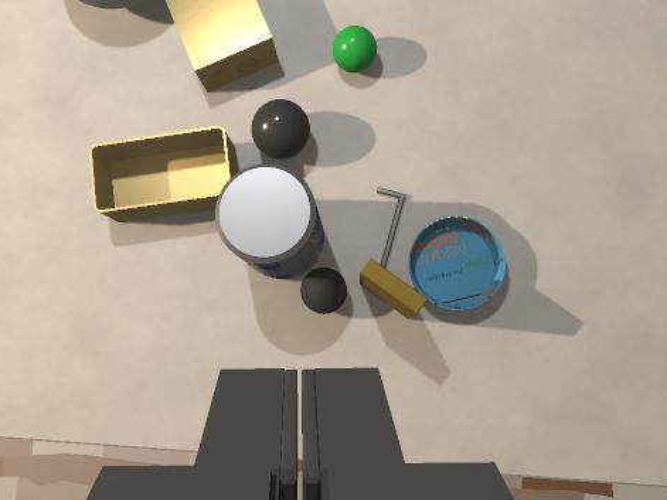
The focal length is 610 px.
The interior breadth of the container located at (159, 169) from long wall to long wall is 56 mm.
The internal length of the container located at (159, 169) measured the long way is 115 mm.
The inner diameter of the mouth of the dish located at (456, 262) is 77 mm.
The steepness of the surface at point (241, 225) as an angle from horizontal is 0 degrees.
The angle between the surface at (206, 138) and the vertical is 0 degrees.
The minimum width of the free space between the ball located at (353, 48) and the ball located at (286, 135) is 53 mm.
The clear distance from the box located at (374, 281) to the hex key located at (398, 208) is 10 mm.
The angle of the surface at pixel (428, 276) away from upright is 90 degrees.
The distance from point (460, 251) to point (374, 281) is 120 mm.
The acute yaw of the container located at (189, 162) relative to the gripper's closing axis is 7 degrees.
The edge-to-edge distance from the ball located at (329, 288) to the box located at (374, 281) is 12 mm.
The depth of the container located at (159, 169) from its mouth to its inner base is 41 mm.
